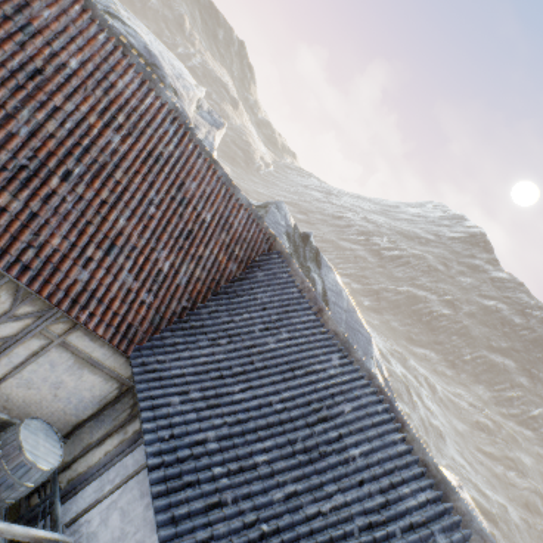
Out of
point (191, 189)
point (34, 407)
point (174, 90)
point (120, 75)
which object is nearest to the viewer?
point (120, 75)

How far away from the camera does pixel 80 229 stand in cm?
778

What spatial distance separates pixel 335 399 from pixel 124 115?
6171 mm

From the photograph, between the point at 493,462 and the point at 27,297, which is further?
the point at 493,462

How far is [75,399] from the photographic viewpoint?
9.00m

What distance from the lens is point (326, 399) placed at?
8.38 metres

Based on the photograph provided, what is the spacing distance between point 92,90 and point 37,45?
1024 mm

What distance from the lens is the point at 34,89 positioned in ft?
23.2

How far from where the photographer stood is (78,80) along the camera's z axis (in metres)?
7.64

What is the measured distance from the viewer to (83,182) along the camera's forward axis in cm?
772

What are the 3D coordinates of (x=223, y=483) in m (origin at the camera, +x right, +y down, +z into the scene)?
(-0.60, 2.76, 7.00)

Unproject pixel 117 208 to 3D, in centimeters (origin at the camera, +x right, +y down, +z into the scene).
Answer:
(-260, -114, 826)

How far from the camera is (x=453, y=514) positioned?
23.1 feet

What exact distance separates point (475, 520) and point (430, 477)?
79 cm

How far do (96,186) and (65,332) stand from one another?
237cm

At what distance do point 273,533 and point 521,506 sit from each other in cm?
6271

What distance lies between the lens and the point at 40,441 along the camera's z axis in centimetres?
845

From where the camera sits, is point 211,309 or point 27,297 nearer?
point 27,297

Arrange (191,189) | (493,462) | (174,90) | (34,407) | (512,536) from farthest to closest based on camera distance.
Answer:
(493,462), (512,536), (174,90), (191,189), (34,407)

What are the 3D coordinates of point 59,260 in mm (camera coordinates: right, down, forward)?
(-3167, -250, 7534)

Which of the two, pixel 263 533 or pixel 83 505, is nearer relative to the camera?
pixel 263 533

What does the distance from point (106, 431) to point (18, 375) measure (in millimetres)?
1859

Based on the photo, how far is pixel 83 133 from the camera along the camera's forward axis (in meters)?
7.75
